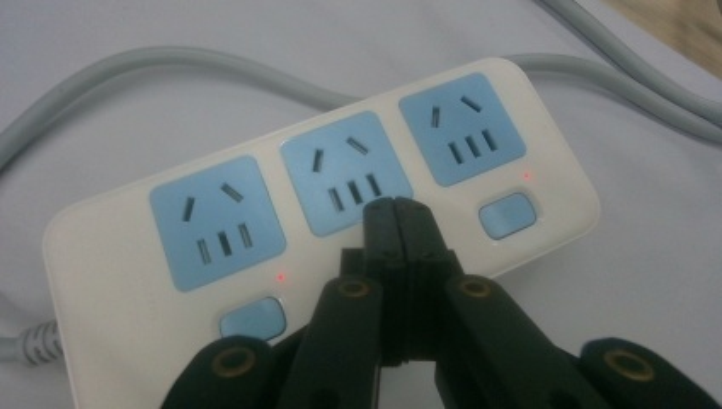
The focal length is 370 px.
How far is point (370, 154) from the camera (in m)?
0.121
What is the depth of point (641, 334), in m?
0.139
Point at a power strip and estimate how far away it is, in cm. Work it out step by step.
Location: (326, 224)
Endpoints: (61, 326), (562, 138)
Size in the image = √((562 − 61)² + (326 − 138)²) = 535 px
Actual size ≈ 16.5 cm
Depth = focal length × actual size / size in the image = 370 × 16.5 / 535 = 11.4 cm
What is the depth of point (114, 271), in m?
0.107
